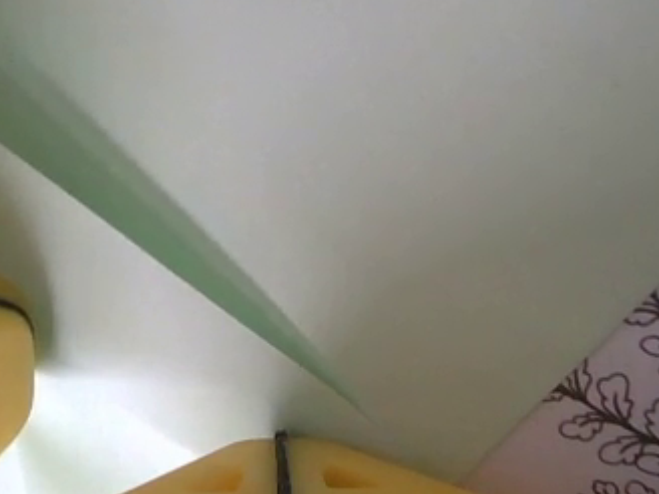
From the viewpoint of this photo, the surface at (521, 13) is 6.8 centimetres away.
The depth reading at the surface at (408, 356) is 8.4 centimetres.
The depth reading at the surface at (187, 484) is 7.9 centimetres.
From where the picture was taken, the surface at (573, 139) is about 7.0 centimetres away.
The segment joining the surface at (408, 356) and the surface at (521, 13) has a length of 3.7 centimetres.
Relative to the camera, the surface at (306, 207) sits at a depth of 8.3 centimetres.
